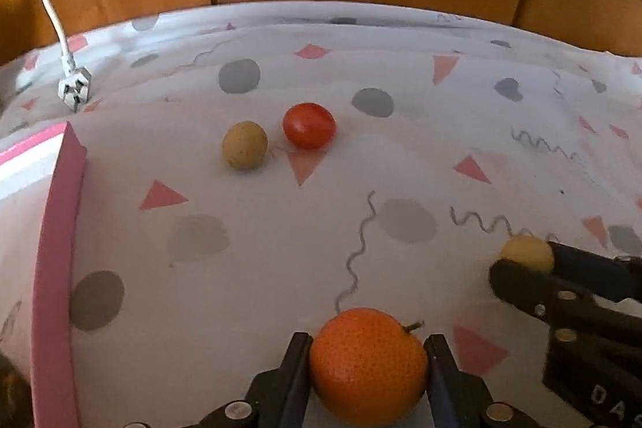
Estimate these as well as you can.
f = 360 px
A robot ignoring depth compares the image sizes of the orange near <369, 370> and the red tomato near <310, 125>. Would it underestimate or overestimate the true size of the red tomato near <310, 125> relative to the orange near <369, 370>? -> Underestimate
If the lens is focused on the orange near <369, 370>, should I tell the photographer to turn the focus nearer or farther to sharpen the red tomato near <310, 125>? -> Farther
